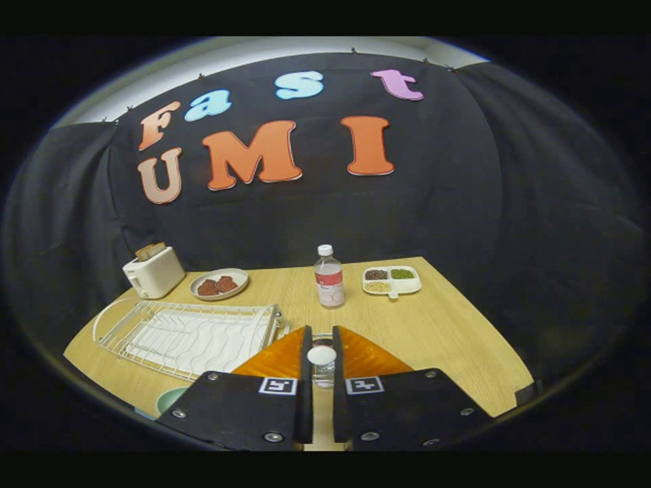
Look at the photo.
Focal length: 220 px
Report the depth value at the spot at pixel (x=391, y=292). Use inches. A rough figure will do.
roughly 21 in

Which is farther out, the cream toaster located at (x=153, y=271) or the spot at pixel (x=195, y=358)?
the cream toaster located at (x=153, y=271)

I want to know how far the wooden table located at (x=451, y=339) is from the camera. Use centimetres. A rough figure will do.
roughly 35 cm

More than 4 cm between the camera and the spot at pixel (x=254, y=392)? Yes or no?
yes

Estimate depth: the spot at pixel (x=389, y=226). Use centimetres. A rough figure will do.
roughly 71 cm

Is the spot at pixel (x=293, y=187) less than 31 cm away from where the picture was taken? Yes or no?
no

